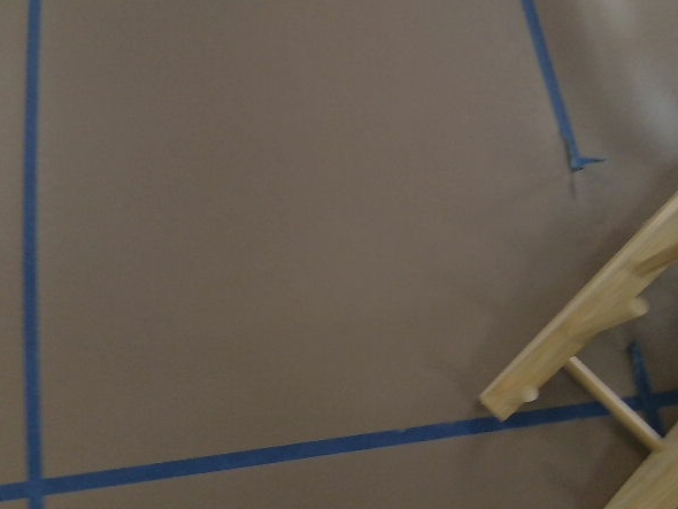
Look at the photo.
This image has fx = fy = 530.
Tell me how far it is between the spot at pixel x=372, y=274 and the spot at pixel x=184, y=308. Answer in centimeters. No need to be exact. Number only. 13
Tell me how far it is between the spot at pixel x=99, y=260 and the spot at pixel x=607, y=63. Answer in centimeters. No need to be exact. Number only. 42
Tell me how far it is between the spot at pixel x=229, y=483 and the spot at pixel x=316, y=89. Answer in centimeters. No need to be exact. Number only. 29
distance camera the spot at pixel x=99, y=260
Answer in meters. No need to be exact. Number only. 0.38
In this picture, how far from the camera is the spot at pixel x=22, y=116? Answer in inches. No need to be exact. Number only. 16
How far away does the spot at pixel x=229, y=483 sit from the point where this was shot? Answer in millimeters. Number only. 339
